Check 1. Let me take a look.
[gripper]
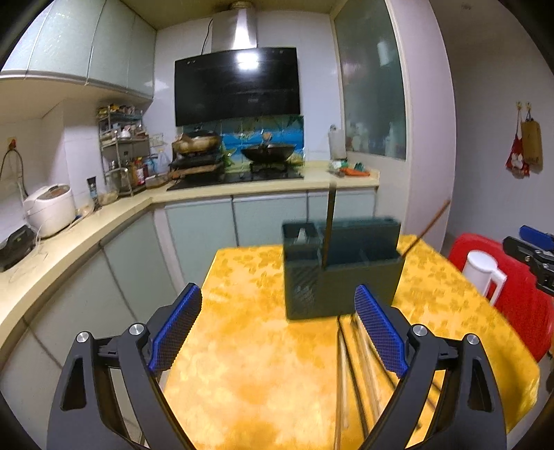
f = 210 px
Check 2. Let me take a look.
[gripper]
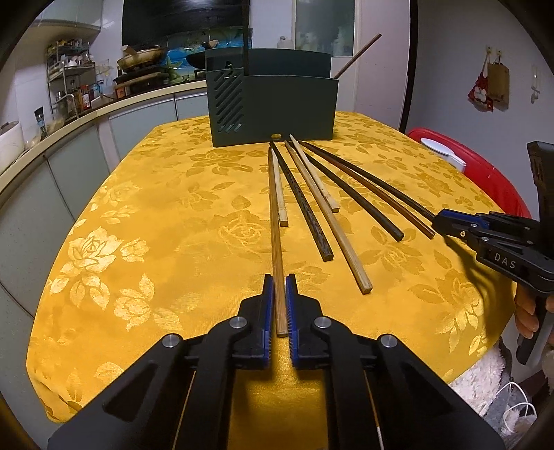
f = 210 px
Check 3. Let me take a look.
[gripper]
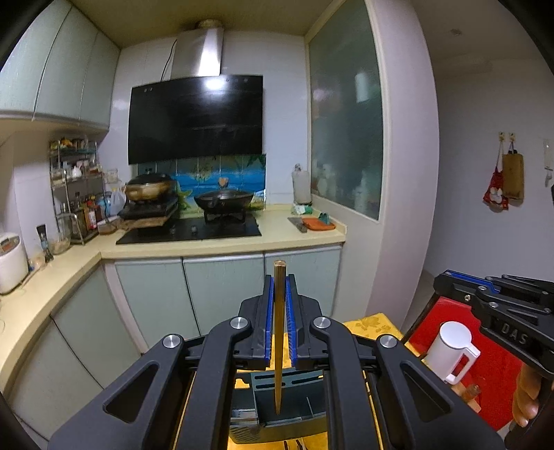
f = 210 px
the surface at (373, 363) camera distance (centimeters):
6.2
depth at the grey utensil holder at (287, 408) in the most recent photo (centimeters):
25.3
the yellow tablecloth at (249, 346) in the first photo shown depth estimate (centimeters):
31.2
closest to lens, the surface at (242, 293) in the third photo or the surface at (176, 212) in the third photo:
surface at (242, 293) in the third photo
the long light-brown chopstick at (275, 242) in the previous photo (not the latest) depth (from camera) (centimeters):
15.9
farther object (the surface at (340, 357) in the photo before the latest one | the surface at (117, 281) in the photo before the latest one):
surface at (117, 281) in the photo before the latest one
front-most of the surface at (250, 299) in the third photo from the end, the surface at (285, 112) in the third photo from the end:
surface at (250, 299) in the third photo from the end
